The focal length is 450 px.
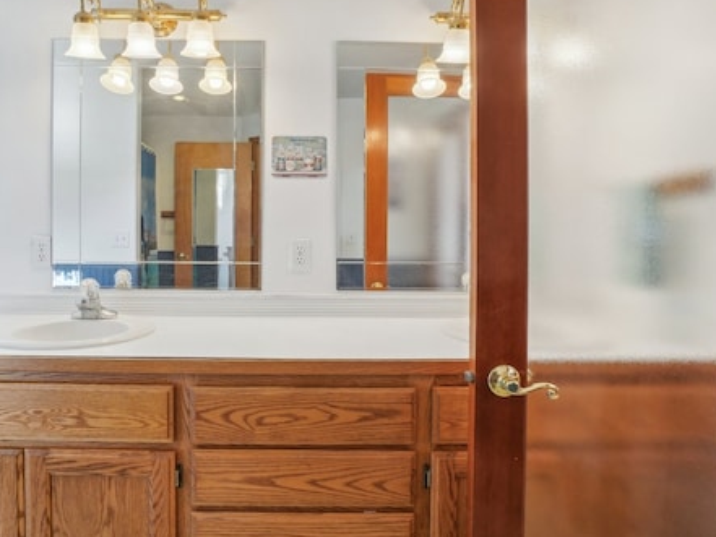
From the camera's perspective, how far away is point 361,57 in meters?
1.78

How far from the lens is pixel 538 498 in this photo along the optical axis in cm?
109

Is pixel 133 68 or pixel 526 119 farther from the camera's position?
pixel 133 68

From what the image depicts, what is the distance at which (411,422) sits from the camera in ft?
4.24

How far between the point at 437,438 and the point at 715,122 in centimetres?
98

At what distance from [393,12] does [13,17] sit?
1524mm

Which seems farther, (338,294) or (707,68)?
(338,294)

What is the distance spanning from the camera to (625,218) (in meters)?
1.05

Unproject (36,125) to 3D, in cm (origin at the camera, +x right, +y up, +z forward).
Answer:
(-129, 57, 162)

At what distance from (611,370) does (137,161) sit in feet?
5.50

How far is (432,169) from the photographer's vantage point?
1.86 metres

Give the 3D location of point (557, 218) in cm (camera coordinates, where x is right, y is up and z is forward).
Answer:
(42, 11, 103)

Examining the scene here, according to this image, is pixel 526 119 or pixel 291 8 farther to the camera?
pixel 291 8

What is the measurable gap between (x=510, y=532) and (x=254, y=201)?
1326 millimetres

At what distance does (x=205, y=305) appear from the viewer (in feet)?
5.76

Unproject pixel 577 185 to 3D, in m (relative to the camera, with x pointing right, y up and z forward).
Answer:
(0.46, 0.18, 1.04)

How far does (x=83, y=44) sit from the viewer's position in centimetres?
152

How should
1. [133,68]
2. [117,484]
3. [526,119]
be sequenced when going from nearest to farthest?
[526,119] < [117,484] < [133,68]

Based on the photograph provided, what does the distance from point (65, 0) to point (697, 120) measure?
2099 mm

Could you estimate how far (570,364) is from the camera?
107cm

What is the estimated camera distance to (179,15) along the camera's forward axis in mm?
1621

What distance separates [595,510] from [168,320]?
1414 millimetres

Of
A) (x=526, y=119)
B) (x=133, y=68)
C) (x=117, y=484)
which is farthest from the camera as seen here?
(x=133, y=68)
